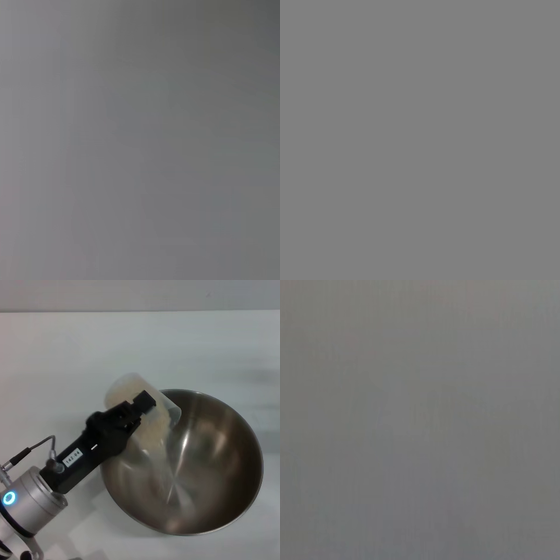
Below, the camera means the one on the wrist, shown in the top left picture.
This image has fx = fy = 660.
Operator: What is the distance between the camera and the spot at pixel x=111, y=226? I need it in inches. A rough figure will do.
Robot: Approximately 23 inches.
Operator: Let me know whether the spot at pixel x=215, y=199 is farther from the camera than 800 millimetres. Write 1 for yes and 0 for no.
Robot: 0
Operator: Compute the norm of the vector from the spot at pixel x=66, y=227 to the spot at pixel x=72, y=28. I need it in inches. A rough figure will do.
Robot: Approximately 12 inches.
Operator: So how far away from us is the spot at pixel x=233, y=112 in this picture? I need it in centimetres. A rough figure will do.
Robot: Approximately 65 centimetres.
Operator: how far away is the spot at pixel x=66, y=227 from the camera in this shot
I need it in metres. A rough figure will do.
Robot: Approximately 0.59 metres.
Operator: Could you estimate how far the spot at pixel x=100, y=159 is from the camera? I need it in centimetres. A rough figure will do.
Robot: Approximately 64 centimetres.
